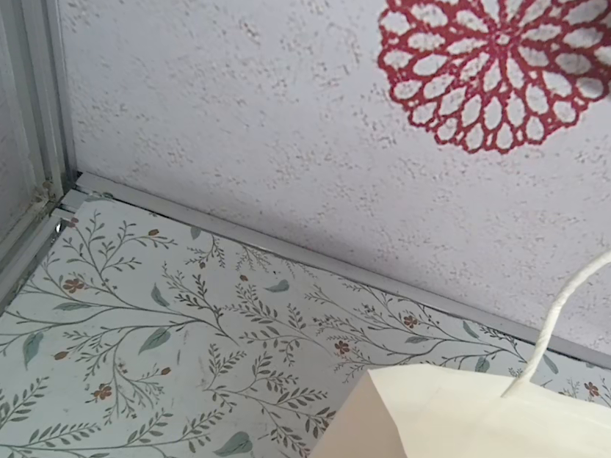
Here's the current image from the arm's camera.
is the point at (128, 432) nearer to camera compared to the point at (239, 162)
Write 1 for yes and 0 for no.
1
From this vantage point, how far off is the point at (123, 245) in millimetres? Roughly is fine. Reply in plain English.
The distance from the camera to the point at (123, 245) comes out to 527mm.
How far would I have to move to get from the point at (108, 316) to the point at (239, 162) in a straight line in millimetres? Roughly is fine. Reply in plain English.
The straight-line distance between the point at (108, 316) and the point at (239, 162) is 195mm.
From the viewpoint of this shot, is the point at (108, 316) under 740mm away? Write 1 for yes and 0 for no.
1
